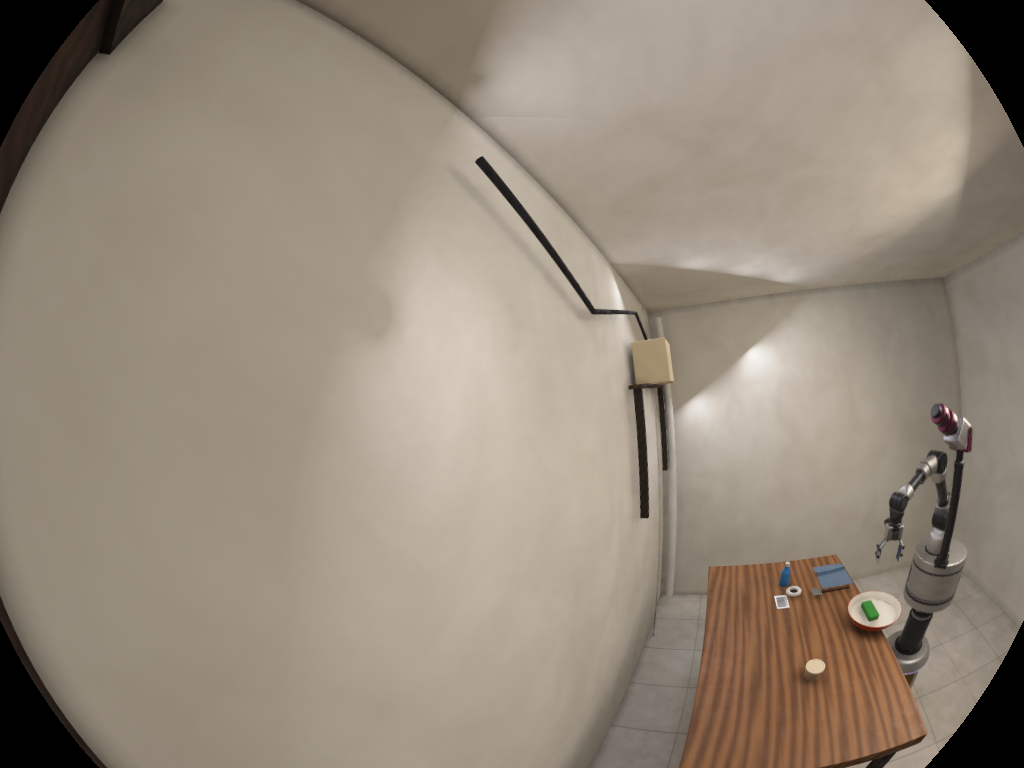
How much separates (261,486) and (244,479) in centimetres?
1.9

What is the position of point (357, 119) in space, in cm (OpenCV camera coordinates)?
(-22.9, -39.1, 35.9)

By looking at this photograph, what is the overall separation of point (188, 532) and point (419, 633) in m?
0.329

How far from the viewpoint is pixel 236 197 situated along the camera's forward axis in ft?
0.750

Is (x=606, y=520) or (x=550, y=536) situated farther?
(x=606, y=520)

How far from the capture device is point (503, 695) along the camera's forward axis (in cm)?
49.2

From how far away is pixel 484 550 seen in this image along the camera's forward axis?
522mm

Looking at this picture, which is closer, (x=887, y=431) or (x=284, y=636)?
(x=284, y=636)

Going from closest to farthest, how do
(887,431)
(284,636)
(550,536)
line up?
(284,636) < (550,536) < (887,431)

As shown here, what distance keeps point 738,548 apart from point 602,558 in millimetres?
2161

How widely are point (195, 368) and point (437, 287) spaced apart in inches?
14.22

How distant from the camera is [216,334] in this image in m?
0.223

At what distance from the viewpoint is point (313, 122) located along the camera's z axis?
297 mm

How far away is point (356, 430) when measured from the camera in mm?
354

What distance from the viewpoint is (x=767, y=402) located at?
2180mm

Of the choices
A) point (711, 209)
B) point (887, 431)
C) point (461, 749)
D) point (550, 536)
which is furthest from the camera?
point (887, 431)

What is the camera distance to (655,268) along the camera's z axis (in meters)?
1.697

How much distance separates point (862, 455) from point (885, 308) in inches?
49.17

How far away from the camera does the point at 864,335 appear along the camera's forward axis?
5.512 feet

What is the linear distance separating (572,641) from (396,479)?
0.824m

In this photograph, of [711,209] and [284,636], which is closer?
[284,636]

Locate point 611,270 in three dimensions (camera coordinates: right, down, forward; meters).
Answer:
(0.514, -0.586, 1.639)

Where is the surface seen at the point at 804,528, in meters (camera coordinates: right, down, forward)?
(2.461, 1.216, 1.923)
